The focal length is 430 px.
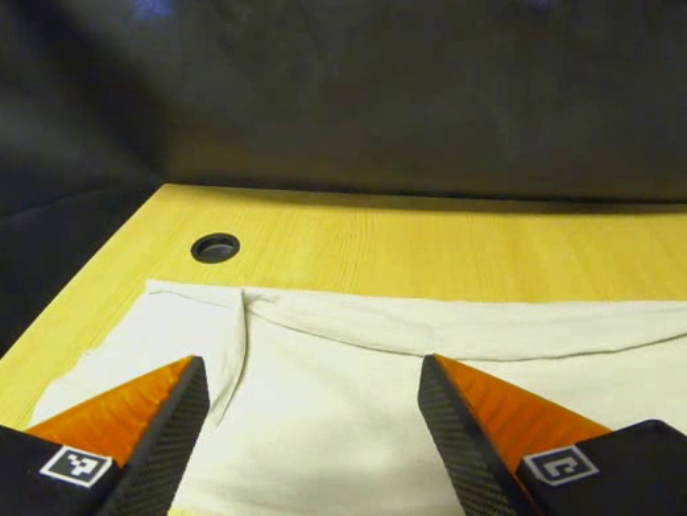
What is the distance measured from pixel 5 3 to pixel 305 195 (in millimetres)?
464

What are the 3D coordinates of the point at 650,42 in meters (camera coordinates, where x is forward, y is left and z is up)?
(0.285, -0.317, 0.221)

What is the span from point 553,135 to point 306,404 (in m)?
0.376

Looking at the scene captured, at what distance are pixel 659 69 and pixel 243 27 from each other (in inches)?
17.07

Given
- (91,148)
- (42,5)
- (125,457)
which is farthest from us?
(91,148)

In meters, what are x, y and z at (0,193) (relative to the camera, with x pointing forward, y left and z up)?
(0.425, 0.460, 0.075)

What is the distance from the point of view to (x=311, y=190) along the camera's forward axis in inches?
20.06

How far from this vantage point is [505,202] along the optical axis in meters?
0.494

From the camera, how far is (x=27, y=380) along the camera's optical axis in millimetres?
280

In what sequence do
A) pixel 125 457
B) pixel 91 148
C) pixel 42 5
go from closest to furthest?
pixel 125 457 < pixel 42 5 < pixel 91 148

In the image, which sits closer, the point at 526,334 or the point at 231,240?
the point at 526,334

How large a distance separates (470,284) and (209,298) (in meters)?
0.242

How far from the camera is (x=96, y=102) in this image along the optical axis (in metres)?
0.404

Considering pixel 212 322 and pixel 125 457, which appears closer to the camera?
pixel 125 457

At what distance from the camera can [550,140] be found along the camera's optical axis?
1.308 feet

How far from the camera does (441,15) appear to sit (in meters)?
0.304

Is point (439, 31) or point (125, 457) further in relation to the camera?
point (439, 31)

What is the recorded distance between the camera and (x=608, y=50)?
0.304 metres

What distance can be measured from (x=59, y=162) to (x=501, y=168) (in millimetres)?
540

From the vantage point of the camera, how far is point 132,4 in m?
0.305

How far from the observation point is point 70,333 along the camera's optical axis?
332 mm

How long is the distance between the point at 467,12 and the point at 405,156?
187mm

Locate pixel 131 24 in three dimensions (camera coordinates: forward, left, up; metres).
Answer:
(0.324, 0.216, 0.259)
